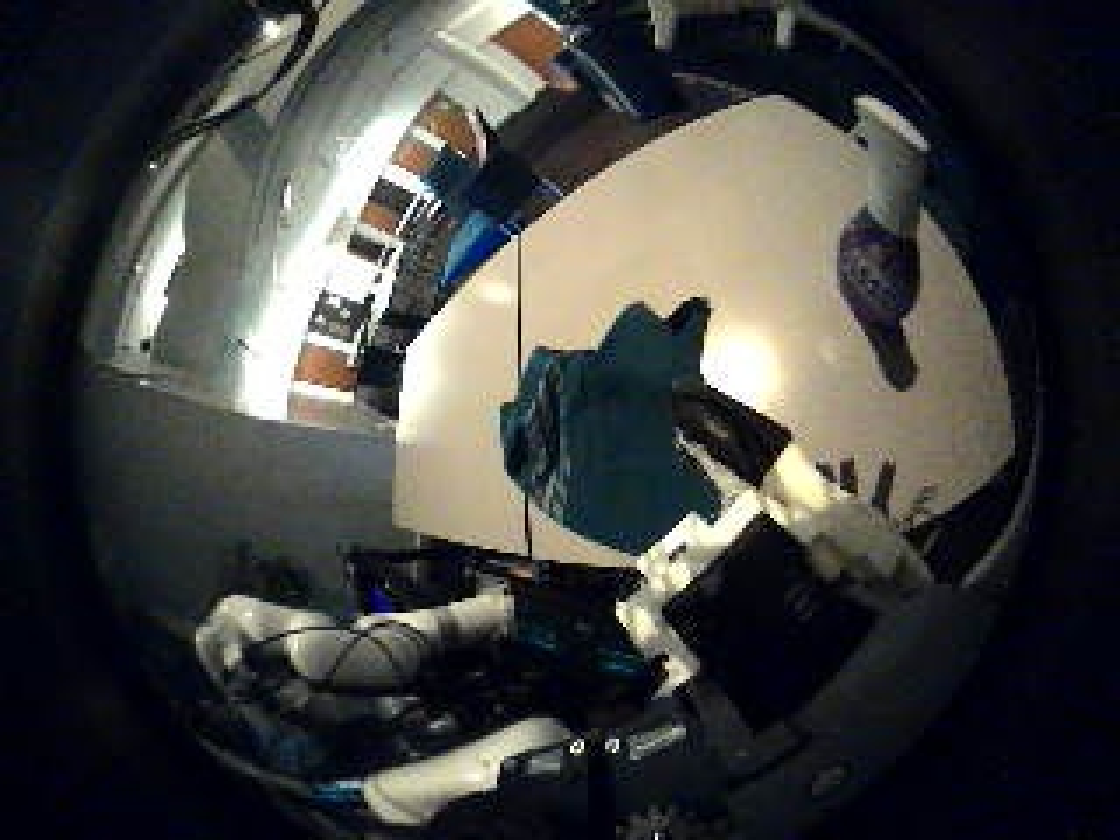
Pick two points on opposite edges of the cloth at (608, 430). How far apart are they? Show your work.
True size ≈ 27.8 cm
Endpoints: (603, 342), (615, 549)
Size in pixels = √((615 − 603)² + (549 − 342)²) = 207 px
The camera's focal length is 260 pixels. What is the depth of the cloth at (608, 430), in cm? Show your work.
Distance = focal length × true size / size in pixels = 260 × 27.8 / 207 = 34.9 cm
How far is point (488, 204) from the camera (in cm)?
136.1
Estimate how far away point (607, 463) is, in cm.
34.5
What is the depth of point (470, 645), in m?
0.43
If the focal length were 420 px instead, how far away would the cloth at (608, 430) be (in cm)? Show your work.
Distance = focal length × true size / size in pixels = 420 × 27.8 / 207 = 56.4 cm
